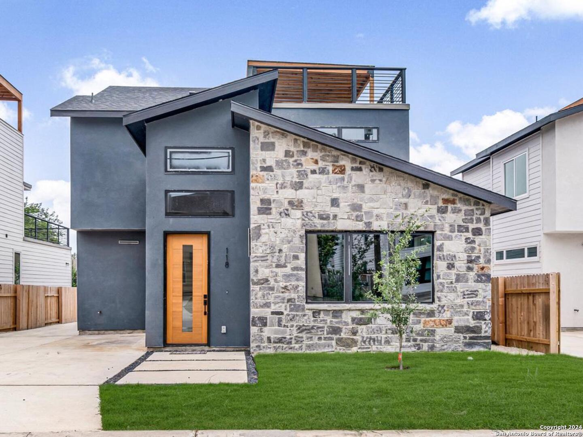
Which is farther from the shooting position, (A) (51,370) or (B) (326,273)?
(B) (326,273)

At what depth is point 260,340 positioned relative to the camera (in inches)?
387

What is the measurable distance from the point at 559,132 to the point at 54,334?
581 inches

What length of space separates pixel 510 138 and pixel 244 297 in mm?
10090

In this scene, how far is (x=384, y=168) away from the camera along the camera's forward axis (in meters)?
10.2

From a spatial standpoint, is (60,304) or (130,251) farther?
(60,304)

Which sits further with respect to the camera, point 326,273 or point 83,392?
point 326,273

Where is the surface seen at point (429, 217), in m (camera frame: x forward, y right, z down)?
(10.21, 2.60, -0.02)

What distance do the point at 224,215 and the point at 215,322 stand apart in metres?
2.13

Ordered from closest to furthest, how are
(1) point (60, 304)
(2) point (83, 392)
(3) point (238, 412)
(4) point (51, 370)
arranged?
1. (3) point (238, 412)
2. (2) point (83, 392)
3. (4) point (51, 370)
4. (1) point (60, 304)

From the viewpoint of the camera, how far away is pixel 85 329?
1395 centimetres

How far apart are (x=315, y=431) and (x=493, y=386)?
2832 millimetres

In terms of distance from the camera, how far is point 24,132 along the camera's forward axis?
2020cm

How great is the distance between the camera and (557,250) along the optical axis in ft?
48.9

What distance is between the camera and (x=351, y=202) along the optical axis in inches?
399

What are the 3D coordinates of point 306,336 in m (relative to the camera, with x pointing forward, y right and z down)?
(9.85, 0.28, 2.15)

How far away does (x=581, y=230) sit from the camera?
46.9 feet

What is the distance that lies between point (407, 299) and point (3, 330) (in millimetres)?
11880

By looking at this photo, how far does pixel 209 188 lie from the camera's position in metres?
10.8

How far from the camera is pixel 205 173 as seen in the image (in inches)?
426

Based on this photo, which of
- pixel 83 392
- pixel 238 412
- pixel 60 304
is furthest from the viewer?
pixel 60 304

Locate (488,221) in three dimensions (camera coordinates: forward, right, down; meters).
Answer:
(10.34, 3.77, 0.07)

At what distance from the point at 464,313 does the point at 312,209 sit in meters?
3.44
